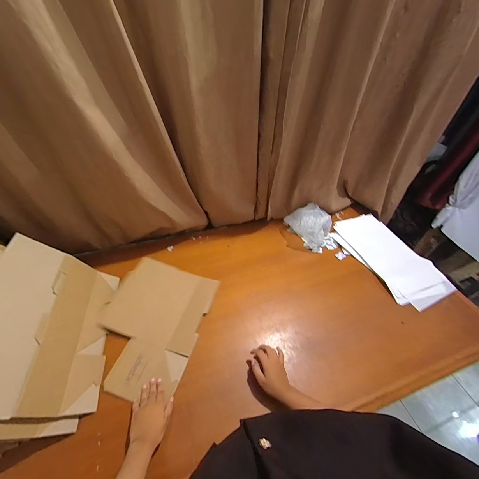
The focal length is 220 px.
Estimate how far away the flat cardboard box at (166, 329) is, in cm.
69.9
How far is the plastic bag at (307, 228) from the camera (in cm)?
96.3
